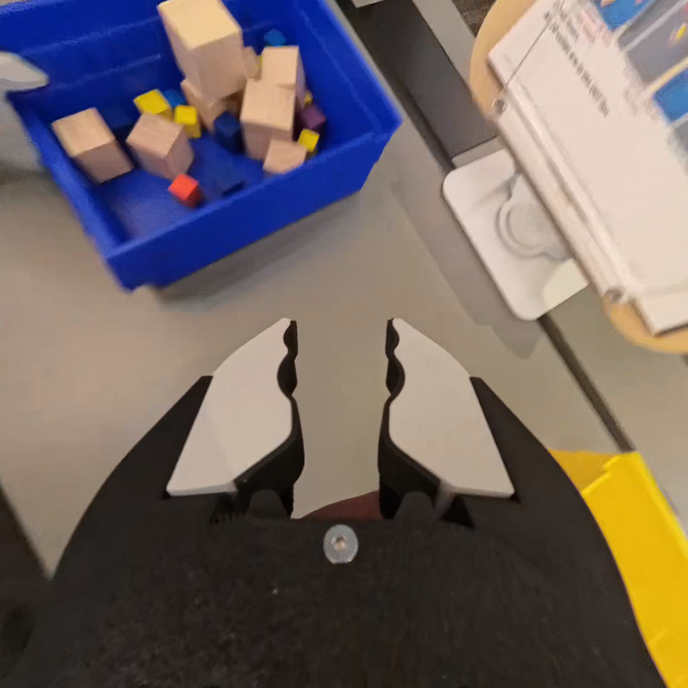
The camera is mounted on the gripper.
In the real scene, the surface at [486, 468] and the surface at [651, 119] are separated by 31.3 centimetres, point to point.
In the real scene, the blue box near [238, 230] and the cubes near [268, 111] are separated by 13.0 centimetres, point to point.
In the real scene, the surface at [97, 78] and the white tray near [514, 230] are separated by 49.0 centimetres, point to point.
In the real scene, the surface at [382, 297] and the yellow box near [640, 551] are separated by 36.6 centimetres, point to point.
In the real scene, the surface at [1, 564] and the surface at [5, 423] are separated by 14.2 centimetres, point to point.
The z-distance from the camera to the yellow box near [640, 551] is 28.6 centimetres.
